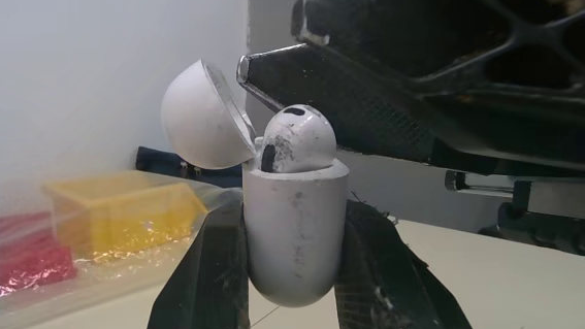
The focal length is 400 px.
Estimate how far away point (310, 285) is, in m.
0.075
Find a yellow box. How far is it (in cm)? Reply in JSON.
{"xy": [125, 212], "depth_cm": 48.8}
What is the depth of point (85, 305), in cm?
36.1
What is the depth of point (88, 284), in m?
0.390
